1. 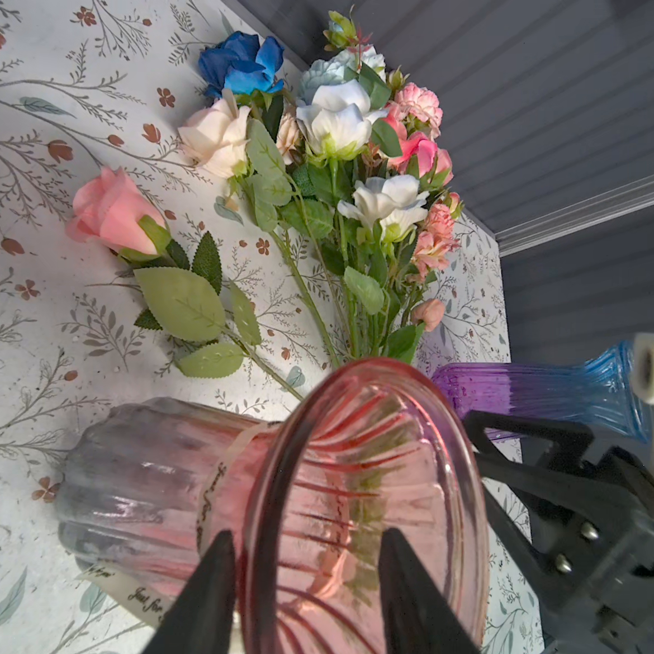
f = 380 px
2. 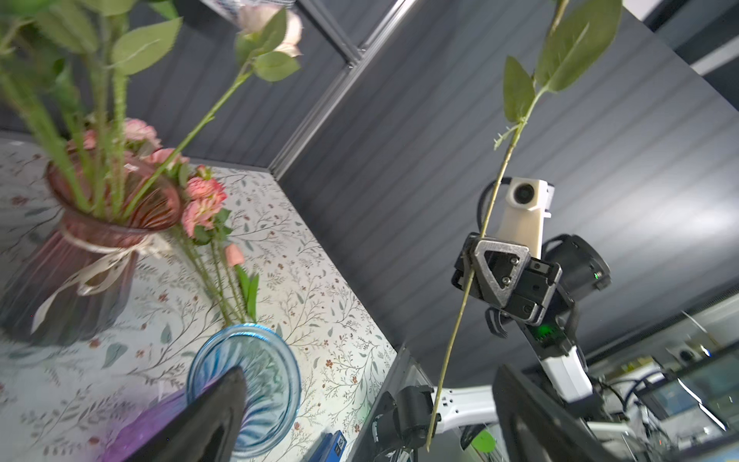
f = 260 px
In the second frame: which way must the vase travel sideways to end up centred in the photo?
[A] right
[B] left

[A] right

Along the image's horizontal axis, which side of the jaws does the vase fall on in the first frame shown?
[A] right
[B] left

[A] right

